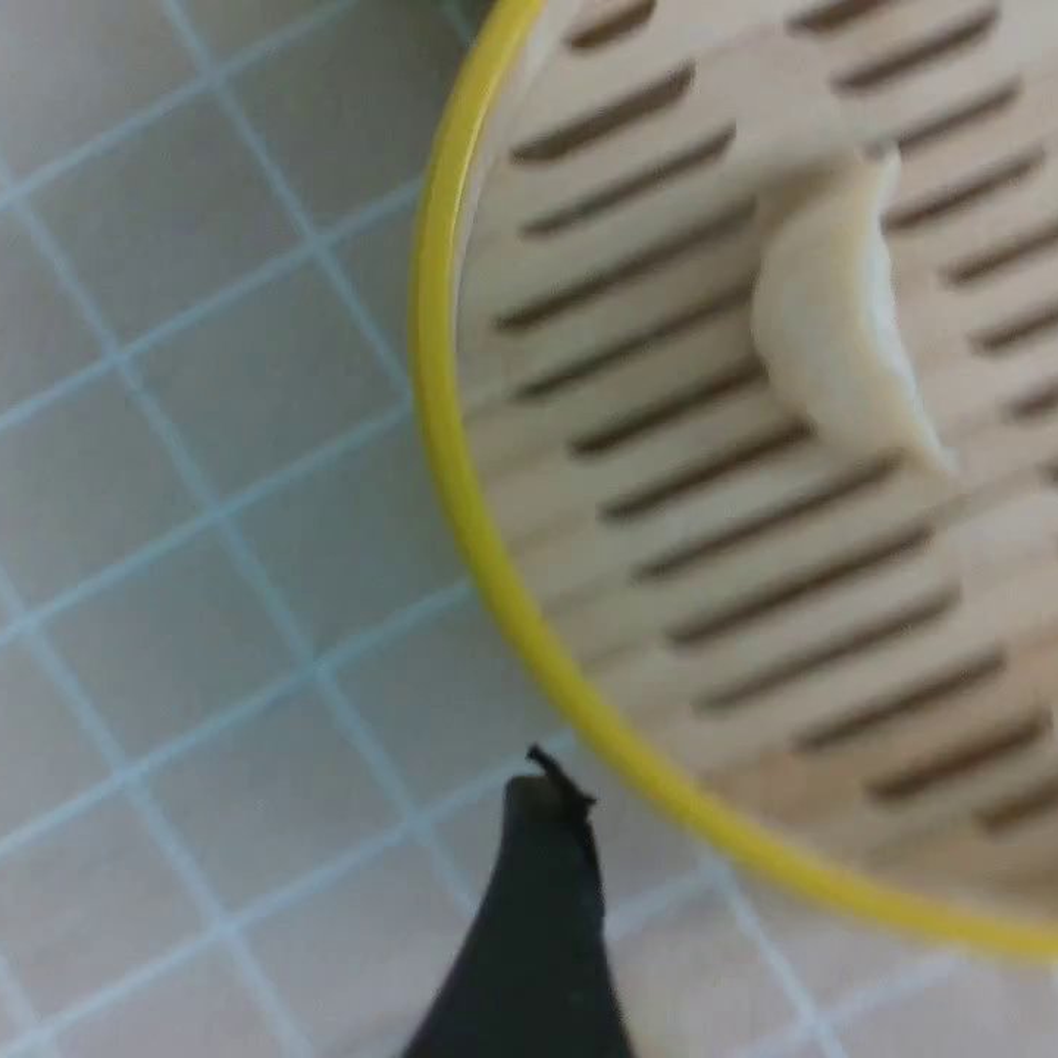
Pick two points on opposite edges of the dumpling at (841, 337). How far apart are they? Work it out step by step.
Physical size ≈ 4.7 cm
Endpoints: (813, 180), (863, 453)
Size in the image = √((863 - 813)² + (453 - 180)²) = 278 px
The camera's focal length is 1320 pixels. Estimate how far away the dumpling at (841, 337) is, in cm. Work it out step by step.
Depth = focal length × physical size / size in the image = 1320 × 4.7 / 278 = 22.3 cm
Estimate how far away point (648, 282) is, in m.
0.227
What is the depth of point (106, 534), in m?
0.268
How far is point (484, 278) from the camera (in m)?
0.230
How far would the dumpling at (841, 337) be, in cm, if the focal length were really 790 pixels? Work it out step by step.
Depth = focal length × physical size / size in the image = 790 × 4.7 / 278 = 13.4 cm
